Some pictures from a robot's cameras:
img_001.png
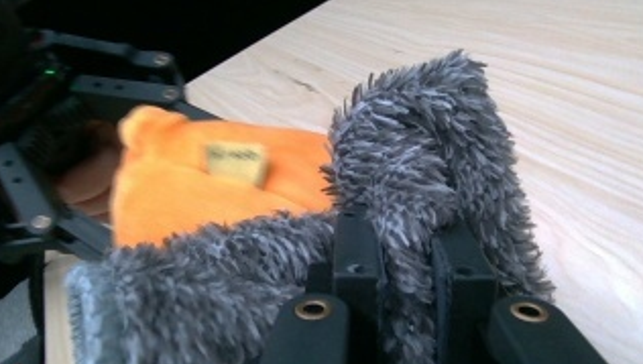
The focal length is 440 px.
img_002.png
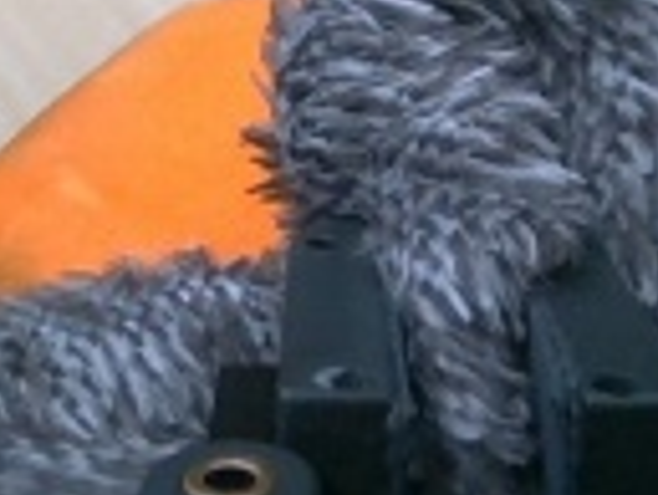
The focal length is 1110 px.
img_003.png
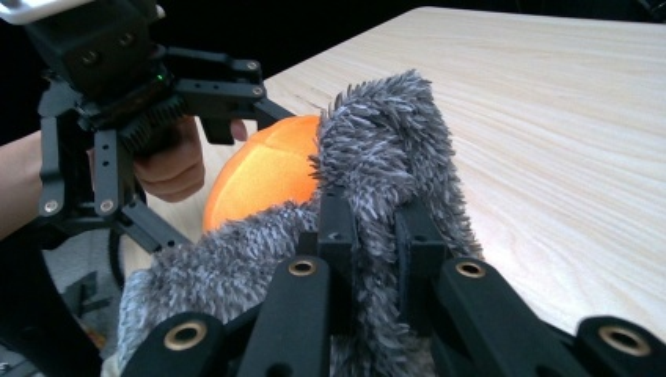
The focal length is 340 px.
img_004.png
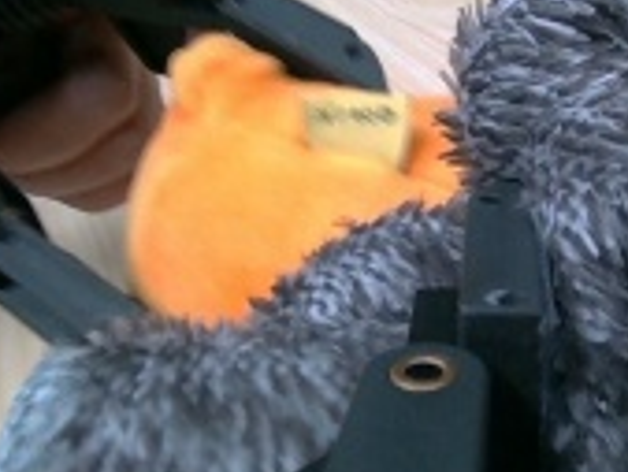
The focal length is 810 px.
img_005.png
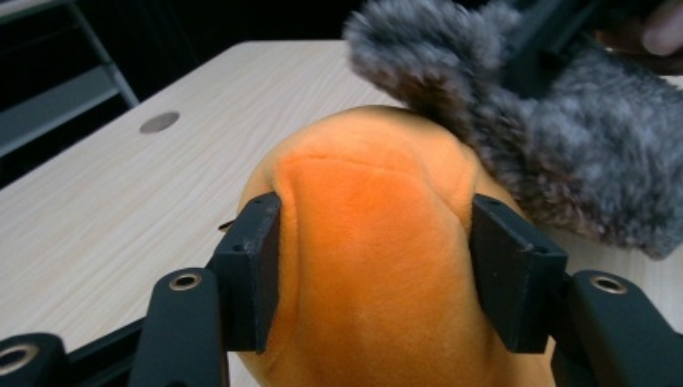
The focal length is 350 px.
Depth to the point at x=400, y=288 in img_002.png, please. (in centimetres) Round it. 9
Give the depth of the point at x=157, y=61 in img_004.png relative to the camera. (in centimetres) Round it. 22
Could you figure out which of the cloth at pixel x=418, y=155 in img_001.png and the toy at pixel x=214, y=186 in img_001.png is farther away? toy
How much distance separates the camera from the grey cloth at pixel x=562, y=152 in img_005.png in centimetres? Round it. 11
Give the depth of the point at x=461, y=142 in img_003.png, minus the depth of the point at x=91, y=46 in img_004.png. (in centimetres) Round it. 9
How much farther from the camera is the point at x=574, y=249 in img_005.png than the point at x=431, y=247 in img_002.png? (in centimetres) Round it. 11
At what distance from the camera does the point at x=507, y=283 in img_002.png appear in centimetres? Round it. 9
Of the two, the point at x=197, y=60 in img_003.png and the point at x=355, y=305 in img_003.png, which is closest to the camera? point at x=355, y=305 in img_003.png
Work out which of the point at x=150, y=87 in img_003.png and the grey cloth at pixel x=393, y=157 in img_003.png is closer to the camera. grey cloth at pixel x=393, y=157 in img_003.png
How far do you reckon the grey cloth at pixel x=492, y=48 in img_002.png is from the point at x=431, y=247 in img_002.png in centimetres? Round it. 2
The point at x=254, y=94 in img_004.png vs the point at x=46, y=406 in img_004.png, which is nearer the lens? point at x=46, y=406 in img_004.png
